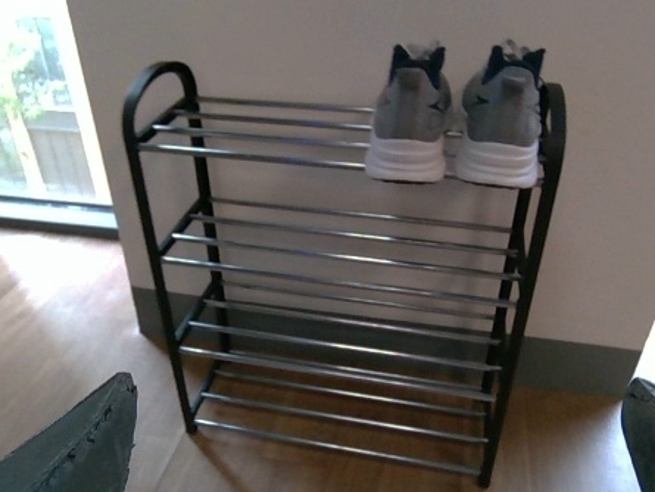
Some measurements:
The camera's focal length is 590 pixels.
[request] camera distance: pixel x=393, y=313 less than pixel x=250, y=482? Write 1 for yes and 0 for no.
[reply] 0
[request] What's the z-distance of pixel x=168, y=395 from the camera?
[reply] approx. 101.5 cm
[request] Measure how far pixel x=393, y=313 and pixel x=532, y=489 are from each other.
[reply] approx. 35.6 cm
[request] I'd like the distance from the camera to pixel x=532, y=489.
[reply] approx. 84.4 cm
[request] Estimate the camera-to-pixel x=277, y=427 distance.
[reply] approx. 94.7 cm
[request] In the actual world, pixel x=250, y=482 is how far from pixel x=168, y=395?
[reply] approx. 24.1 cm
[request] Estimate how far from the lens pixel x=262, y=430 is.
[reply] approx. 94.0 cm
